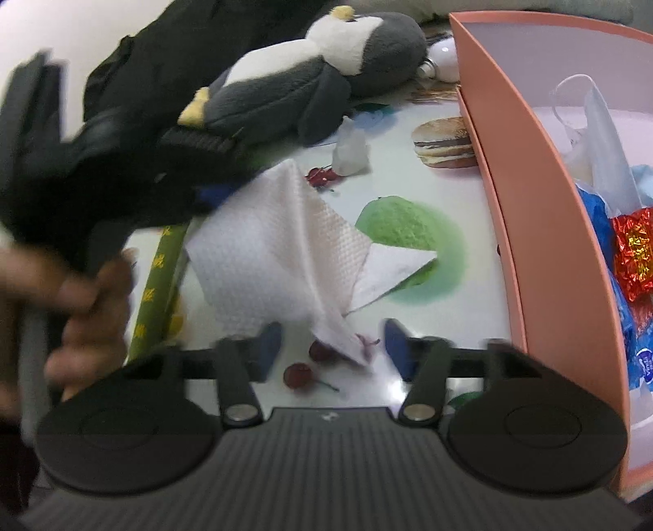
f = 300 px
I'd like the distance from the camera to pixel 220,367. I need it in centimetres. No need to be exact. Tell me briefly.
7cm.
I want to know how far pixel 272,116 is from the camera. I need it in centimetres. No need to be exact. Tell me briefly.
30cm from the camera.
Where along the depth axis is pixel 168,353, counting from the camera in centimetres? No need to be exact. Tell me briefly.
Roughly 8cm from the viewpoint.
Given pixel 570,320 and pixel 582,152, return the one closer to the camera. Tell me briefly.
It looks like pixel 570,320 is nearer.
depth of pixel 364,156
I need it in centimetres. No need to be exact. Tell me briefly.
Roughly 30cm from the viewpoint.
